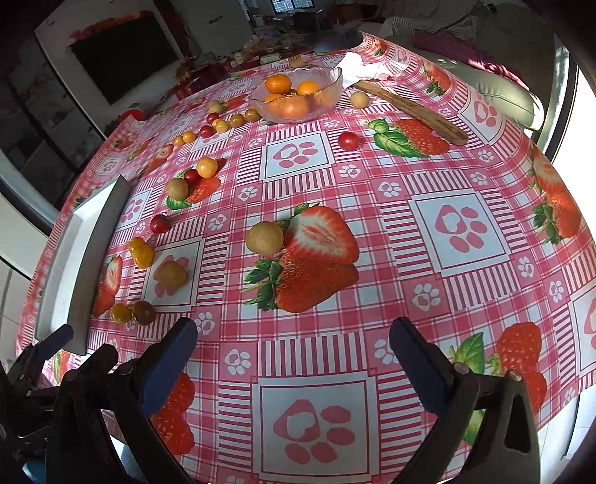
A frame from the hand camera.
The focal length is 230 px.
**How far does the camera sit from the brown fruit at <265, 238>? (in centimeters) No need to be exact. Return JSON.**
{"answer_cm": 16}

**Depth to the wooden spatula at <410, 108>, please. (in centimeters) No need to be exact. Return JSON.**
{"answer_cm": 21}

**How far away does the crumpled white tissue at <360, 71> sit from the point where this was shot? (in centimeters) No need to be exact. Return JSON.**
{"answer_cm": 26}

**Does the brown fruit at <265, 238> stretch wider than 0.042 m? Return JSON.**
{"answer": false}

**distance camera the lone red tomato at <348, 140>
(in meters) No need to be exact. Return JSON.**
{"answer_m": 0.19}

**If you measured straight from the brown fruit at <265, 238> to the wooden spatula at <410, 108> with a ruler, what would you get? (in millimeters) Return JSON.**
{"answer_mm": 240}

